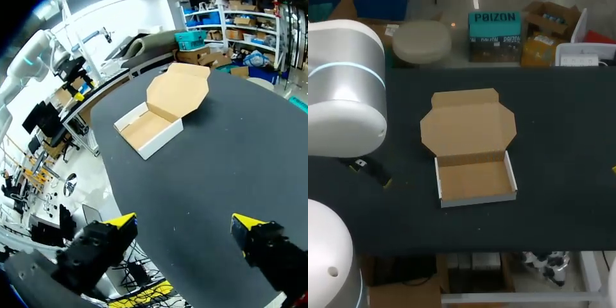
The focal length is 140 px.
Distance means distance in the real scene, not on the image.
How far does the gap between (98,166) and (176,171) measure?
61.01 inches

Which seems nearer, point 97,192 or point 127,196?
point 127,196

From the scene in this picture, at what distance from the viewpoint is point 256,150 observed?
0.258 m

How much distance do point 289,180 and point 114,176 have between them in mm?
463

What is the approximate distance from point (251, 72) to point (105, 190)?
2.685 m

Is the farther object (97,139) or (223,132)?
(97,139)

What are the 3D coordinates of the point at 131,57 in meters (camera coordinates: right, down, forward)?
(-0.482, -1.665, 1.888)

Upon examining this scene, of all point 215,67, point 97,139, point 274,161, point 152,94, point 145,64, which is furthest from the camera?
point 145,64

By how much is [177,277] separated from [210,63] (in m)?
2.276

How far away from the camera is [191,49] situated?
153.0cm

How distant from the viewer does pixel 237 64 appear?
1.551m

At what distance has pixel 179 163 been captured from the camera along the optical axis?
1.049ft

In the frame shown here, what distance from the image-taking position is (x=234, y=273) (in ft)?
0.450

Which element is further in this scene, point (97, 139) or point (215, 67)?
point (215, 67)

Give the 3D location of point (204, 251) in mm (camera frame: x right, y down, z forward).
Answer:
(84, 182, 188)

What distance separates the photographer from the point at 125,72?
133.5 centimetres

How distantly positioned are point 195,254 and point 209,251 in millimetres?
28

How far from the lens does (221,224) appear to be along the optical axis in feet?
0.674

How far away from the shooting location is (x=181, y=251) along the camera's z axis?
205mm

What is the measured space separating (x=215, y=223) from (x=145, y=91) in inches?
25.42

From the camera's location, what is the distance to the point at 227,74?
0.519m

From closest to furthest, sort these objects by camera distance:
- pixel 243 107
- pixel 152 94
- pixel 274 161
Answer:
pixel 274 161, pixel 243 107, pixel 152 94

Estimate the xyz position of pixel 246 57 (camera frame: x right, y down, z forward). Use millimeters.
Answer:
(1500, -1816, 1514)
